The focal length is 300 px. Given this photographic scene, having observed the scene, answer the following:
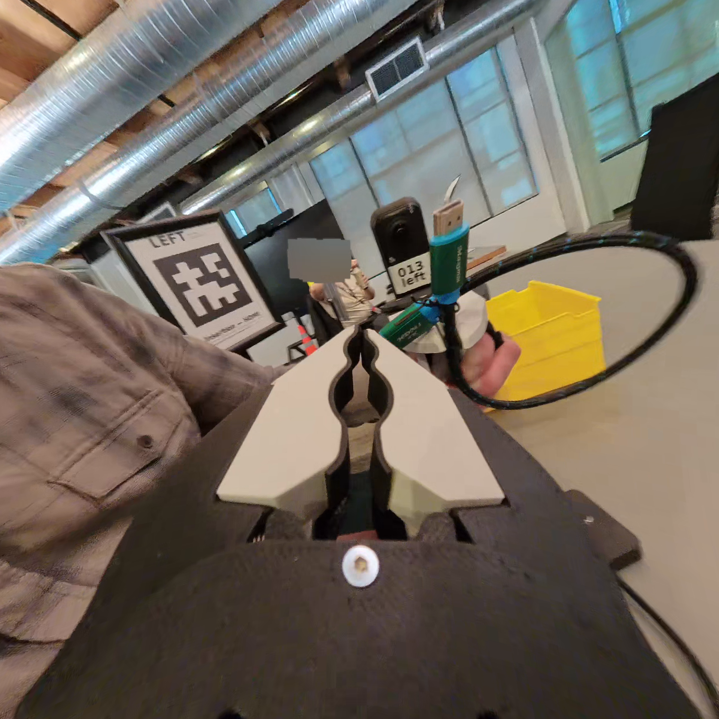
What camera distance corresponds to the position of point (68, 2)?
2095mm

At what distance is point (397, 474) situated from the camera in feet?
0.23

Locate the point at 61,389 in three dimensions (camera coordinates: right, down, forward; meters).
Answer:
(-0.236, 0.024, 0.239)

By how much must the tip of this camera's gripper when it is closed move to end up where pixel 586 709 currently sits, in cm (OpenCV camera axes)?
(2.7, 5.7, -11.6)

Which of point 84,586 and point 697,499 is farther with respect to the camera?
point 697,499

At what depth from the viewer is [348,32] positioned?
252.5cm

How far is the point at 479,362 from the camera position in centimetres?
20.1

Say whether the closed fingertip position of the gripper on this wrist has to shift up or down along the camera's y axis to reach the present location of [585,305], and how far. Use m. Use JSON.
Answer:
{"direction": "up", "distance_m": 0.053}

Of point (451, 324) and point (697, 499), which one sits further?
point (697, 499)

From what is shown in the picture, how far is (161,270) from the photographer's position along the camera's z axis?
0.60 m

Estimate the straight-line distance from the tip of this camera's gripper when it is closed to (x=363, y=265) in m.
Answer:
5.06

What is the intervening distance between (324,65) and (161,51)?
1373 mm

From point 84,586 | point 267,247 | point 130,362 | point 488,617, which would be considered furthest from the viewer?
point 267,247

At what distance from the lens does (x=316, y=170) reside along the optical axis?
4675mm

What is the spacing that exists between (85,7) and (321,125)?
2.31 m

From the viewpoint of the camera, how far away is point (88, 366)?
10.42 inches

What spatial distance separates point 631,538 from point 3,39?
13.443ft

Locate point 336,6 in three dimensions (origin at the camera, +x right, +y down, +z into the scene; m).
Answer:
(-0.181, -2.774, 2.371)

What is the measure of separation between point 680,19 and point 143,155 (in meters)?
6.39

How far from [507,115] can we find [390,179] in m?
1.81

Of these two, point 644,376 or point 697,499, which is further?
point 644,376

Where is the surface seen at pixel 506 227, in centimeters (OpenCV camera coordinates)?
(227.1, -204.6, 466.1)

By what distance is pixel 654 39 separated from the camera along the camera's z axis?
147.95 inches

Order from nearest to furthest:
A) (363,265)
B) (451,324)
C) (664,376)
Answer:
(451,324)
(664,376)
(363,265)

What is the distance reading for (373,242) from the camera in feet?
16.14

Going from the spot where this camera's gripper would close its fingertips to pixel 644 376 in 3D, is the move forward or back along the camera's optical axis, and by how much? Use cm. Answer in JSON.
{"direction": "forward", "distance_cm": 20.3}

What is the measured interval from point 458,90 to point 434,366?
18.739 ft
